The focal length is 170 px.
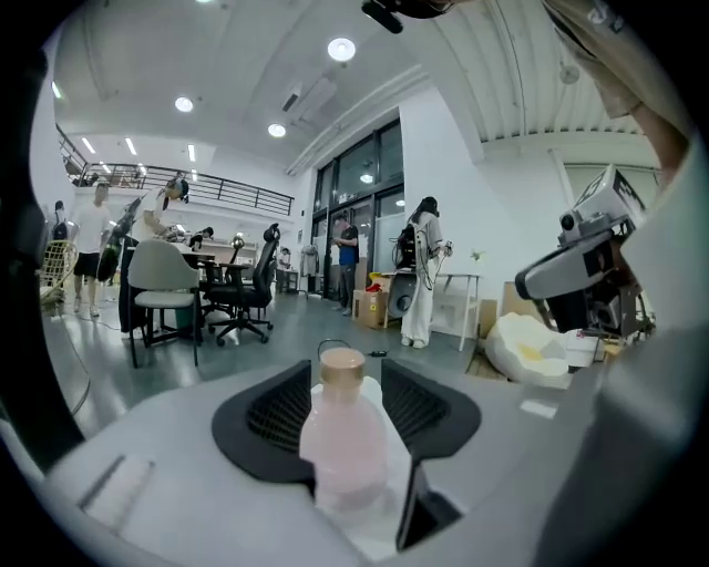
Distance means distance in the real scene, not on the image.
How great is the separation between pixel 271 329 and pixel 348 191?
400.0 cm

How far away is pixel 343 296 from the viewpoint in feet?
10.013

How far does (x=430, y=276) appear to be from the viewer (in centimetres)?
151.9

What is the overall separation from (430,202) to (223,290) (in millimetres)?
2115

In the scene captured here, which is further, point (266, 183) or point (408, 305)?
point (266, 183)

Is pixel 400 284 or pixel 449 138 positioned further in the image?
pixel 449 138

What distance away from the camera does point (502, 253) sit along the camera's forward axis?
164.9 cm

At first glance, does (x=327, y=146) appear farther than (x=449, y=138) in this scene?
Yes

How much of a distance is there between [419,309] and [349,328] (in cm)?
93.8

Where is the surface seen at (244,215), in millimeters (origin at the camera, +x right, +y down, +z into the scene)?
(-3372, -2070, 4466)

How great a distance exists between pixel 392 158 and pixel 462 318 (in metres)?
3.567

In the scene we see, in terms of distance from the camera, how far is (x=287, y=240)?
577.4 centimetres

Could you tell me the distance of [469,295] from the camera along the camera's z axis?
4.592 feet

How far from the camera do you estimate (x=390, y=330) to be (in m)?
2.071

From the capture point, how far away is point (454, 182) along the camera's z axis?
6.590 ft

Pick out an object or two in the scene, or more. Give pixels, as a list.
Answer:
- bottle [343, 436]

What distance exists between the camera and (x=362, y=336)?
183.2 cm

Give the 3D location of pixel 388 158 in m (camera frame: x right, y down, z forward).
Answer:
(0.818, -2.863, 3.333)
